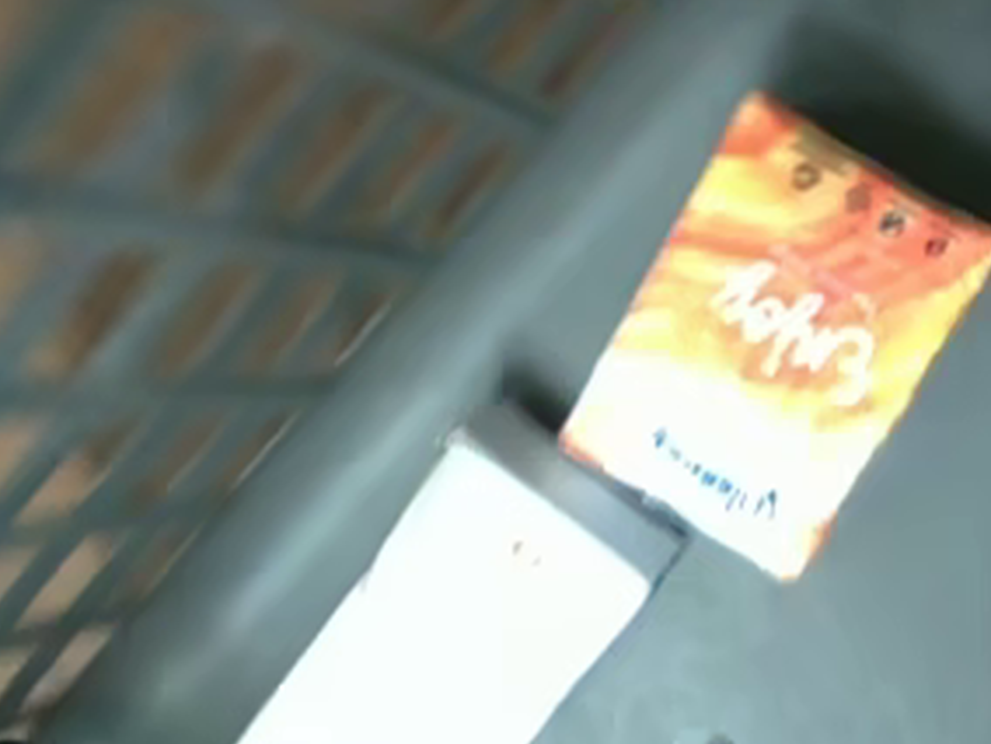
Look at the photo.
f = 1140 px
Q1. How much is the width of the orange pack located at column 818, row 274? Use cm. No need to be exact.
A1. 5 cm

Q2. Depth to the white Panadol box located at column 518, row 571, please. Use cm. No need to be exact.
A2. 22 cm

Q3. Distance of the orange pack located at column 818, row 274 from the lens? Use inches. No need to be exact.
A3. 8 in

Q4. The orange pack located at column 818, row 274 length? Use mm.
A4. 72 mm

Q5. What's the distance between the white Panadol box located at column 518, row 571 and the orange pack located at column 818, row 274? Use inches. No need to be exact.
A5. 3 in

